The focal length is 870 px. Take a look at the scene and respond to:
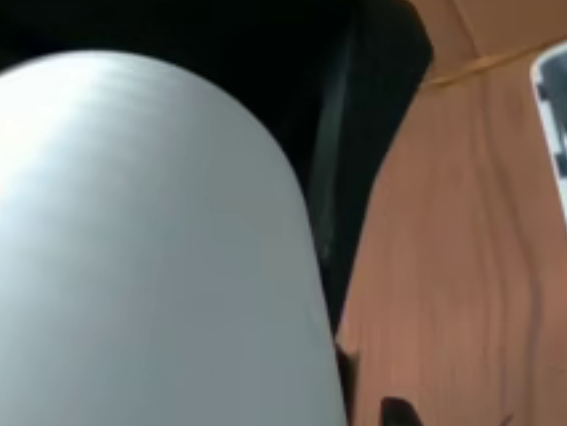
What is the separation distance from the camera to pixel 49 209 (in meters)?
0.084

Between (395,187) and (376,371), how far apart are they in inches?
8.81

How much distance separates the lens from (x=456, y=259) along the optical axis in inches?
27.59

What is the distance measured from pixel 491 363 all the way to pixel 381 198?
258 mm

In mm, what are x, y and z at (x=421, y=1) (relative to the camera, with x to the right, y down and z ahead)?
(143, -218, 871)

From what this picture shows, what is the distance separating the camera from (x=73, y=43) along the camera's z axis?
178 millimetres

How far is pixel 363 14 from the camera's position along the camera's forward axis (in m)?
0.172

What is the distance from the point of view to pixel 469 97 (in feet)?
2.869

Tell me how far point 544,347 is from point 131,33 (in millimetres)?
477

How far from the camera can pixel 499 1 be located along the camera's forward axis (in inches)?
33.80

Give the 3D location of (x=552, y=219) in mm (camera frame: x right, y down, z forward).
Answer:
(214, 5, 675)

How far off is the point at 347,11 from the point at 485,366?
46.9cm

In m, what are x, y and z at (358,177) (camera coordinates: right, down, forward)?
(0.014, -0.007, 0.154)

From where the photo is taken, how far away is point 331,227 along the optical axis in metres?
0.146

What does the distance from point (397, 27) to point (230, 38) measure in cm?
3.5

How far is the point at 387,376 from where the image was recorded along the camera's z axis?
2.120 ft

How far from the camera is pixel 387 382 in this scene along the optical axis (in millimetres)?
642
